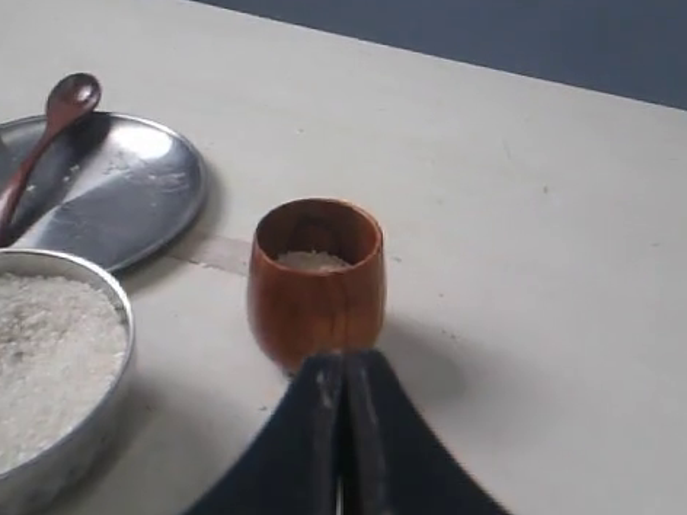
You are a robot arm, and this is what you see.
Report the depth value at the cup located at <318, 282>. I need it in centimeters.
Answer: 34.0cm
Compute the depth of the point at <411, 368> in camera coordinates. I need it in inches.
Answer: 15.9in
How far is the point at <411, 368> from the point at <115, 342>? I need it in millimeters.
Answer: 160mm
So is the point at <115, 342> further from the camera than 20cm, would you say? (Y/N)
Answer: Y
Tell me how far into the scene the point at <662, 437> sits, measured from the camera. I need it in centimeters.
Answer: 37.6cm
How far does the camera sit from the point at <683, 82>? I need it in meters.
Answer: 0.820m
